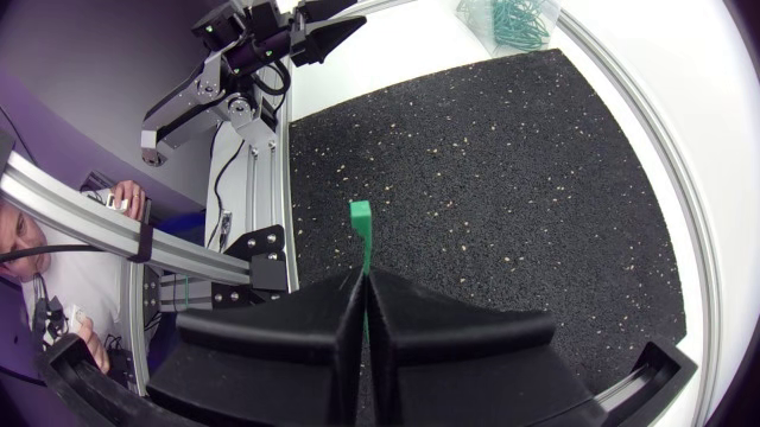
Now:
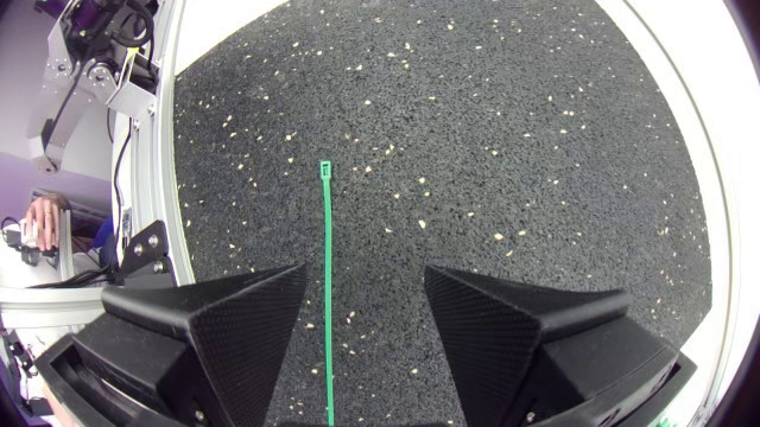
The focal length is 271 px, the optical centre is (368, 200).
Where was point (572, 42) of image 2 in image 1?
[573, 137]
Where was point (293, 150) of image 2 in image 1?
[390, 196]
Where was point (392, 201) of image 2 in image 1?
[448, 233]
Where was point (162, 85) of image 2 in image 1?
[281, 128]
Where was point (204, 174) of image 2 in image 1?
[319, 201]
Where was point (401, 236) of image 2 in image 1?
[451, 254]
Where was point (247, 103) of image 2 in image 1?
[357, 160]
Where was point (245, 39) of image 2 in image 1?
[353, 111]
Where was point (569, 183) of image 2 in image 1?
[554, 231]
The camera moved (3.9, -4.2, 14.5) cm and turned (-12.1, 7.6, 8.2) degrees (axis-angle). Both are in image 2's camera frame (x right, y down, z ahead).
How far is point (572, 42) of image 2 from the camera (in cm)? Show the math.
In image 1: (573, 137)
Lens distortion: too large to triangulate
Estimated depth ≈ 18.6 cm
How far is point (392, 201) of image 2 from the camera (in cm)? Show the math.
In image 1: (448, 233)
Lens distortion: small
Without the rotation = (448, 233) rotated by (12.1, -7.6, -8.2) degrees = (410, 167)
Parallax in y = 167 - 201 = -34 px
Pixels from centre = 167 - 200 = -33 px
Depth = (focal length * move down - pixels from centre * move ahead) / parallax = (271 * (-4.2) - (-33) * 14.5) / (-34) = (-1138.2 - (-478.5)) / (-34) = -659.7 / (-34) = 19.4 cm
